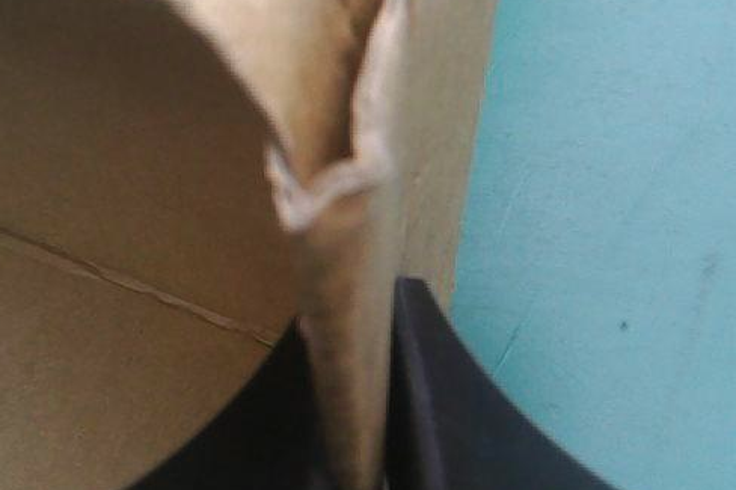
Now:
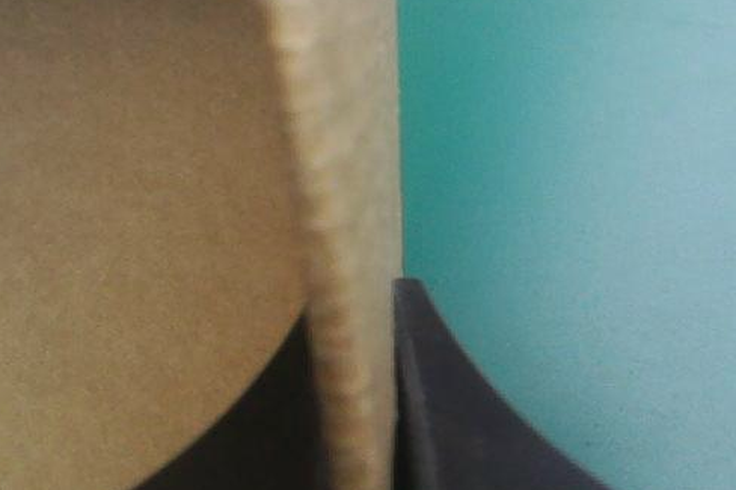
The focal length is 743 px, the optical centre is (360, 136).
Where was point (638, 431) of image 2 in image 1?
[517, 72]
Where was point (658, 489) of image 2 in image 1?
[532, 121]
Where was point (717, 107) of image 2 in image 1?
out of view
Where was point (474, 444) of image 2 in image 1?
on the gripper
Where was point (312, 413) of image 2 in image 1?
on the gripper
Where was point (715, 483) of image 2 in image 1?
[596, 113]
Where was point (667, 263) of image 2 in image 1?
out of view
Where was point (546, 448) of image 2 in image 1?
on the gripper
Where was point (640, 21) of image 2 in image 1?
out of view
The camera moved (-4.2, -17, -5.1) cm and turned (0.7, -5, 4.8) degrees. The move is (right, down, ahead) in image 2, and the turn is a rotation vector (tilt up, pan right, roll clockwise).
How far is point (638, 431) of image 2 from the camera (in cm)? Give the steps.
Same point in image 1: (517, 72)
Lens distortion: small
Corrected for the turn = (517, 72) rotated by (-0.7, 5, -4.8) degrees = (580, 64)
Parallax in y = 64 - 431 = -367 px
Pixels from centre = 64 - 136 = -72 px
Depth = (focal length · move down - pixels from centre · move ahead) / parallax = (743 · (-17) - (-72) · (-5.1)) / (-367) = (-12631 - 367.2) / (-367) = -12998.2 / (-367) = 35.4 cm
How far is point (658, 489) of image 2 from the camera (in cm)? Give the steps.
Same point in image 1: (532, 121)
Lens distortion: small
Corrected for the turn = (532, 121) rotated by (-0.7, 5, -4.8) degrees = (600, 112)
Parallax in y = 112 - 489 = -377 px
Pixels from centre = 112 - 136 = -24 px
Depth = (focal length · move down - pixels from centre · move ahead) / parallax = (743 · (-17) - (-24) · (-5.1)) / (-377) = (-12631 - 122.4) / (-377) = -12753.4 / (-377) = 33.8 cm
